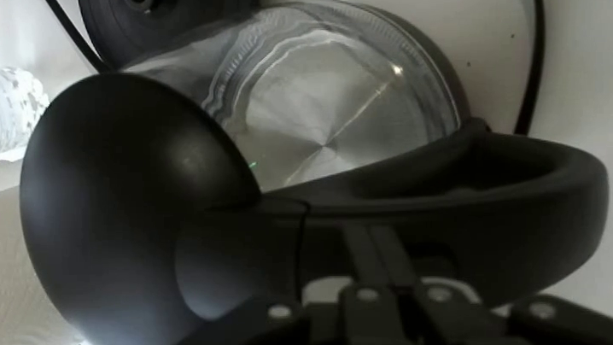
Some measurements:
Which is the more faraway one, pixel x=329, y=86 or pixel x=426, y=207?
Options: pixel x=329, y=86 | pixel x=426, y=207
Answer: pixel x=329, y=86
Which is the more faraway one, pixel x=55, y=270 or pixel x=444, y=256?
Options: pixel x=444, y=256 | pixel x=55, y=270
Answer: pixel x=55, y=270
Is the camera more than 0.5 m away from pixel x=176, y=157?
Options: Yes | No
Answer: No
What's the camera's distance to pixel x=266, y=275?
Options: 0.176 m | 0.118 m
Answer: 0.176 m
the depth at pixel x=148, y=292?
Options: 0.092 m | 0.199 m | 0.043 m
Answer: 0.199 m
